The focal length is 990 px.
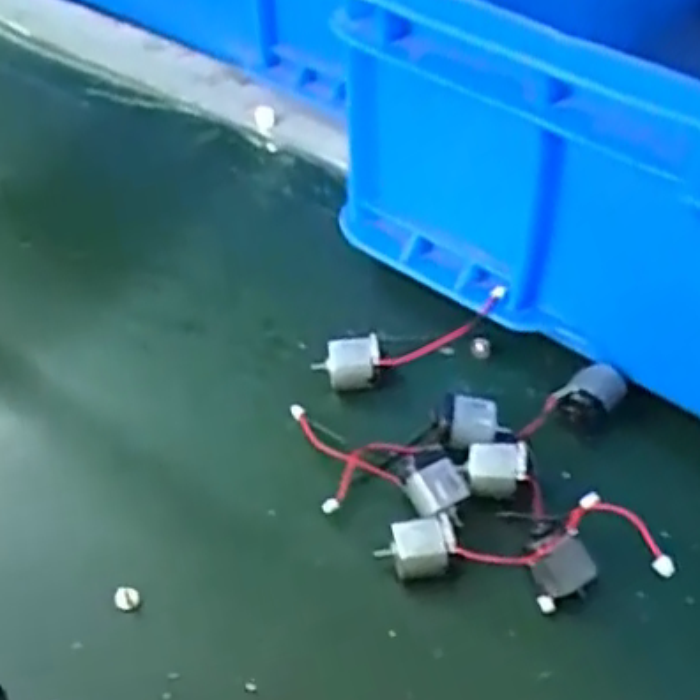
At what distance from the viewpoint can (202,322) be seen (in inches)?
17.04

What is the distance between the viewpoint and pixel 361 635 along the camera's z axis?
0.33m

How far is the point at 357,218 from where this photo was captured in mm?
423

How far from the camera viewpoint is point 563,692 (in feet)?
1.02

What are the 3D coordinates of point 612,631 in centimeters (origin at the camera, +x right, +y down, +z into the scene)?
(8.6, 9.3, 32.4)

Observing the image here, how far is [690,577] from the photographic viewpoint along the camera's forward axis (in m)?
0.34

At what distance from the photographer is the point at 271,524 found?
356mm

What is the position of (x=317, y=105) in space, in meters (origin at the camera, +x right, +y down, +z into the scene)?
(-0.016, -0.121, 0.498)

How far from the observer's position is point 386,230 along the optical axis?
1.373ft

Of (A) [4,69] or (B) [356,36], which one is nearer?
(B) [356,36]

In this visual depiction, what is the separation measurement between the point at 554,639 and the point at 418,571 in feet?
0.16

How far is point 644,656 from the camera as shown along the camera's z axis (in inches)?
12.57

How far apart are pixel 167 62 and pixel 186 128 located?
66mm

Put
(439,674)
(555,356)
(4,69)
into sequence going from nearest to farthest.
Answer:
(439,674)
(555,356)
(4,69)

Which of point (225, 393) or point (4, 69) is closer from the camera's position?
point (225, 393)

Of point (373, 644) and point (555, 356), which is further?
point (555, 356)

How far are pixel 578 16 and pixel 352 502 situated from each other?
0.25m

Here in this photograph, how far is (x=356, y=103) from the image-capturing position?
0.38m

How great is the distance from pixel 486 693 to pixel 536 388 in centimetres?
12.7

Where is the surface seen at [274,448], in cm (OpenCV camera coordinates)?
(-2.9, 3.8, 37.9)

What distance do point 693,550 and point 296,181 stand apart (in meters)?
0.25

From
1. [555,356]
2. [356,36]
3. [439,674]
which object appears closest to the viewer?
[439,674]
